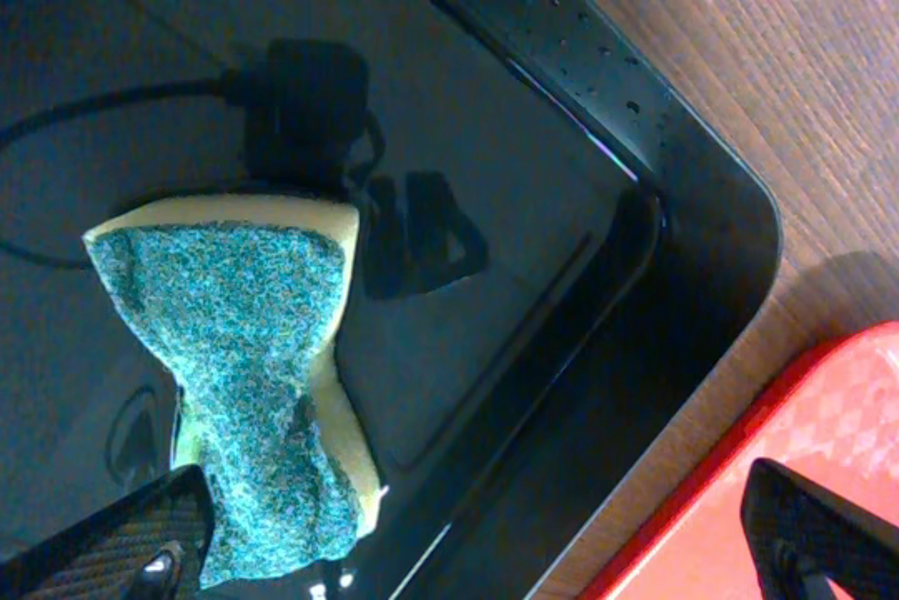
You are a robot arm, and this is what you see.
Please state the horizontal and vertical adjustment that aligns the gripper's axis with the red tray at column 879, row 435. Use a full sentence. To center the red tray at column 879, row 435 on the tool axis, the gripper moves 182 mm right and 89 mm down.
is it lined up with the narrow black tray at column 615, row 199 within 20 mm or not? no
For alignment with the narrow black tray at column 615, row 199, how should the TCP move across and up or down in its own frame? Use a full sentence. To center the narrow black tray at column 615, row 199 on the tool axis, the gripper moves 41 mm right and 28 mm up.
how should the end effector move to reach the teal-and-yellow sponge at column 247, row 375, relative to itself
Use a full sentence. The hand-frame displacement from the fingertips to the teal-and-yellow sponge at column 247, row 375 is 49 mm left, 7 mm up and 26 mm forward.
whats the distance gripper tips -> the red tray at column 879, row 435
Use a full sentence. Measured from the fingertips, the red tray at column 879, row 435 is 236 mm away.
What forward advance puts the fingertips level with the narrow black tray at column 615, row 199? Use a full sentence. Depth-wise, along the approach, the narrow black tray at column 615, row 199 lies in front of the fingers by 88 mm.
